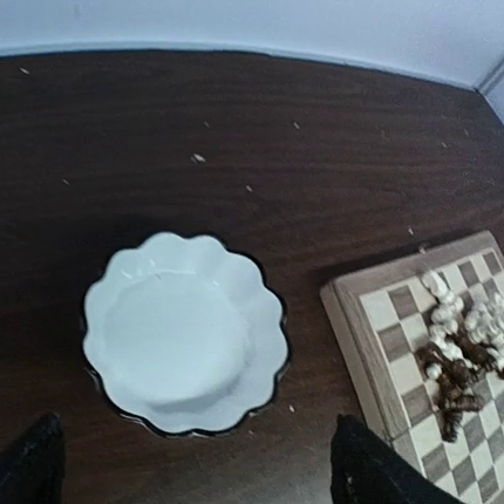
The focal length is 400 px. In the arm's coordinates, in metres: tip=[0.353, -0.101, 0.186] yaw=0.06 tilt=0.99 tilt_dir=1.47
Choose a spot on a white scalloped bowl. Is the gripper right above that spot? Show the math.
White scalloped bowl: pixel (186, 351)
Where the gripper would land: (137, 443)
Gap right in the picture: about 0.031 m
Gap up in the picture: about 0.067 m
Picture right, in the arm's axes = (cos(yaw), sin(yaw)) = (cos(0.06), sin(0.06)) = (0.998, 0.060)
Picture up, in the arm's axes = (-sin(yaw), cos(yaw)) = (-0.060, 0.998)
Move = gap right * picture right + gap up * picture up = 0.031 * (0.998, 0.060) + 0.067 * (-0.060, 0.998) = (0.027, 0.069) m
Goal = tip + move = (0.353, -0.101) + (0.027, 0.069) = (0.380, -0.032) m
Length of the move = sqrt(0.027^2 + 0.069^2) = 0.074 m
Lined up (within 0.02 m)? 0.074 >= 0.02, so no
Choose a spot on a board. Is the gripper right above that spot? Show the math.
Board: pixel (379, 305)
Where the gripper would land: (137, 443)
Gap right in the picture: about 0.197 m
Gap up in the picture: about 0.108 m
Picture right, in the arm's axes = (cos(yaw), sin(yaw)) = (cos(0.06), sin(0.06)) = (0.998, 0.060)
Picture up, in the arm's axes = (-sin(yaw), cos(yaw)) = (-0.060, 0.998)
Move = gap right * picture right + gap up * picture up = 0.197 * (0.998, 0.060) + 0.108 * (-0.060, 0.998) = (0.190, 0.120) m
Goal = tip + move = (0.353, -0.101) + (0.190, 0.120) = (0.543, 0.019) m
Length of the move = sqrt(0.190^2 + 0.120^2) = 0.225 m
Lined up (within 0.02 m)? 0.225 >= 0.02, so no
